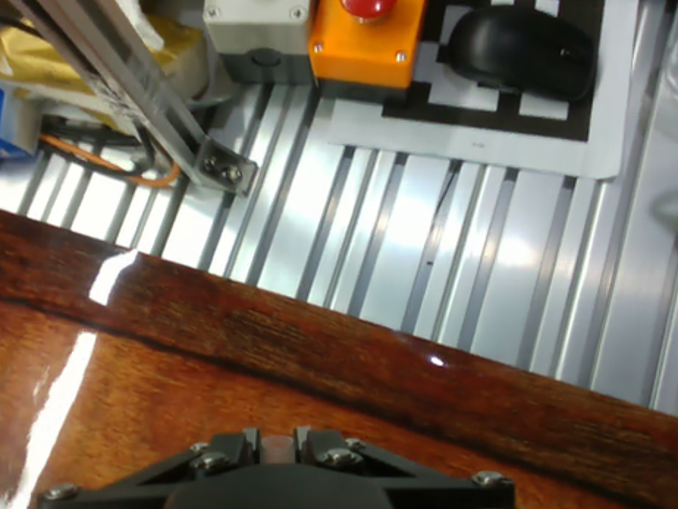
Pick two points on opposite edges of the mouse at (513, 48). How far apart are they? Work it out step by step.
Real size ≈ 10.6 cm
Endpoints: (450, 38), (597, 62)
Apparent size = √((597 − 450)² + (62 − 38)²) = 149 px
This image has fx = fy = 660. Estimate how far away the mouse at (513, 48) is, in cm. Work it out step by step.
Depth = focal length × real size / apparent size = 660 × 10.6 / 149 = 47.0 cm
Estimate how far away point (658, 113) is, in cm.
48.5
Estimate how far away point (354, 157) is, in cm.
51.2
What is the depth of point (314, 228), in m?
0.502
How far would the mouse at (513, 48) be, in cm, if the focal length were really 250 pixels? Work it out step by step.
Depth = focal length × real size / apparent size = 250 × 10.6 / 149 = 17.8 cm
